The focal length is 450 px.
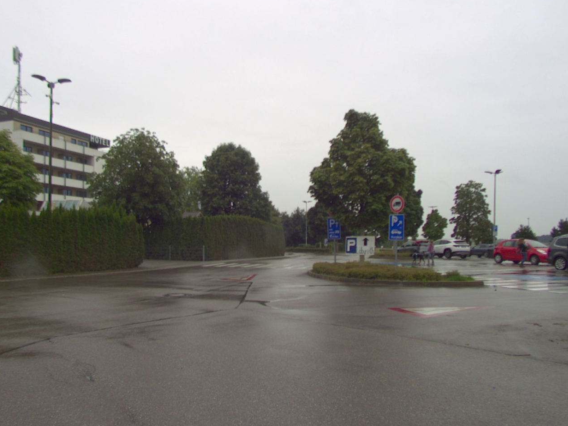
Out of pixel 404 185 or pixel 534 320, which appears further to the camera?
pixel 404 185

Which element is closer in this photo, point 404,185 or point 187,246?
point 404,185

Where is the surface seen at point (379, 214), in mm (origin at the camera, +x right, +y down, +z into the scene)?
(3596, 60, 17731)

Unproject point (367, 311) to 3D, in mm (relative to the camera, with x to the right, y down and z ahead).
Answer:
(1732, 2009, 9549)

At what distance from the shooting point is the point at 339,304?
34.7ft

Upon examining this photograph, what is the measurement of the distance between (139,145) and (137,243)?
8.36 m

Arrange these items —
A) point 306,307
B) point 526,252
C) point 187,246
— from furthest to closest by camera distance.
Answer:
1. point 187,246
2. point 526,252
3. point 306,307

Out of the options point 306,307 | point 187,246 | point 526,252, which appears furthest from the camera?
point 187,246

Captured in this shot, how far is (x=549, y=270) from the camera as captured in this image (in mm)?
27276

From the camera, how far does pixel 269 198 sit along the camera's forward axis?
4582 centimetres

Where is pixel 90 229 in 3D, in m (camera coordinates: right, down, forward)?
(-9.35, 0.77, 20.89)

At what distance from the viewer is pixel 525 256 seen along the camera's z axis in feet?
93.0

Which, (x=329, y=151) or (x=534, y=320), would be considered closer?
(x=534, y=320)

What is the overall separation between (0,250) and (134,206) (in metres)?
11.4

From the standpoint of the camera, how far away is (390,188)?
17720mm

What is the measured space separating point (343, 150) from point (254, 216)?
26.9m

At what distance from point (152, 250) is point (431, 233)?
43607 mm

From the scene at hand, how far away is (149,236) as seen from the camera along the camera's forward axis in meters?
29.9

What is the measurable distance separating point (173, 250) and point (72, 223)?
31.1 ft

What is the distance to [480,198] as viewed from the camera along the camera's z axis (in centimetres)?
7206

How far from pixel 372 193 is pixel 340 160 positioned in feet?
7.16

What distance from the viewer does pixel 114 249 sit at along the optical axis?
21.8 metres

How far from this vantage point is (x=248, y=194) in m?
43.8
